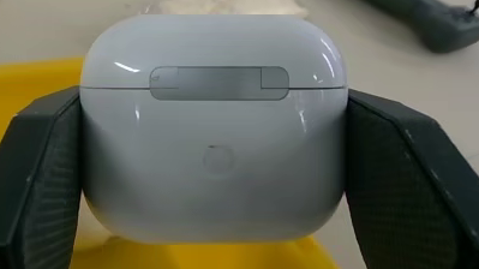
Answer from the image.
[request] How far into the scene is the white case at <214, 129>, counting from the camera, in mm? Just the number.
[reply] 86
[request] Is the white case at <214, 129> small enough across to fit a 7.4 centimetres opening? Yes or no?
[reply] yes
